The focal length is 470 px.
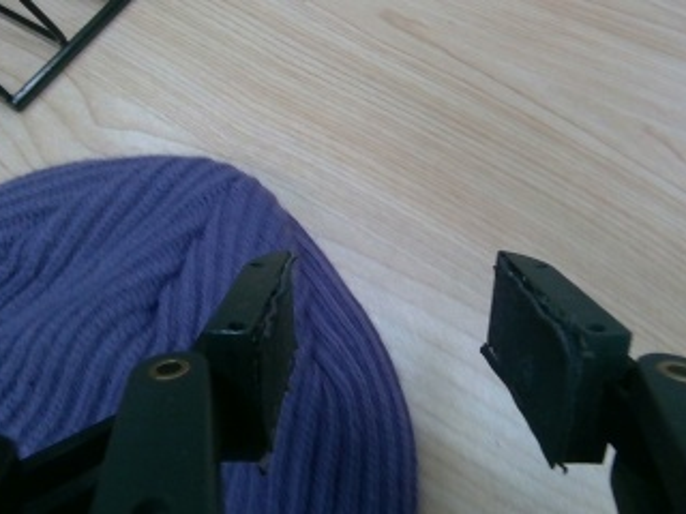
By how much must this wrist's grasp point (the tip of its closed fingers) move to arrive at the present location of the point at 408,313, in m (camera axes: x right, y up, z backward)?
(0.011, -0.013, -0.046)

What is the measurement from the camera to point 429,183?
17.3 cm

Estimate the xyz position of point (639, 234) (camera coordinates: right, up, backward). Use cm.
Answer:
(10.6, 0.8, -16.3)

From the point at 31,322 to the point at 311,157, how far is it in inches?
4.36

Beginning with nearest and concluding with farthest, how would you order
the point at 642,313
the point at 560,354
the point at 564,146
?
the point at 560,354 < the point at 642,313 < the point at 564,146

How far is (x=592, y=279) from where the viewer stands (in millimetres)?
159

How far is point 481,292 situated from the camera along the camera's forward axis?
159 millimetres

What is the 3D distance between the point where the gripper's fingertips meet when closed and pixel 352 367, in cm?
4.1

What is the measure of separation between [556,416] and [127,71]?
0.665ft

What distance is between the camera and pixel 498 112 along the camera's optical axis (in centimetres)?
18.2

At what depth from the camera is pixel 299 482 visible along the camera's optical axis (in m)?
0.120

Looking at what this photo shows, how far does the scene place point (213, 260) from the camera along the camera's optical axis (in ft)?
0.521

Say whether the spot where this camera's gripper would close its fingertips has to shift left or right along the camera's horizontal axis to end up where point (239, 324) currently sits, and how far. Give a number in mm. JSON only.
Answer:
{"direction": "left", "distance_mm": 28}

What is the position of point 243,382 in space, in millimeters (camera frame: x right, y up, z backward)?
(-15, -20, -73)

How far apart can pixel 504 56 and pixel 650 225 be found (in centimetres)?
8.8

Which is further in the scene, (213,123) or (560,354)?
(213,123)

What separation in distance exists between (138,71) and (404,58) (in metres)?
0.111

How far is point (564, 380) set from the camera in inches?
2.83

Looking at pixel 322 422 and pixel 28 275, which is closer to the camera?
pixel 322 422

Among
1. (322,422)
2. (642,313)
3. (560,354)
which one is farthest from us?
(642,313)

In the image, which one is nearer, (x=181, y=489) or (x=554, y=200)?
(x=181, y=489)

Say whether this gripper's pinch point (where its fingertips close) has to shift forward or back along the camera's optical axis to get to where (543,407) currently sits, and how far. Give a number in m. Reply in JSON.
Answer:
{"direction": "back", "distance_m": 0.033}

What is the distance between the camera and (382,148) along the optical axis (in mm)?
179

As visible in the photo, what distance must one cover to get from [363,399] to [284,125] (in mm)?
109

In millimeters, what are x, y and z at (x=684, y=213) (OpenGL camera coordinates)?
(124, 16, -165)

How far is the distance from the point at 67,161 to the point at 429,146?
5.54 inches

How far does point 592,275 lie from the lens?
15.9cm
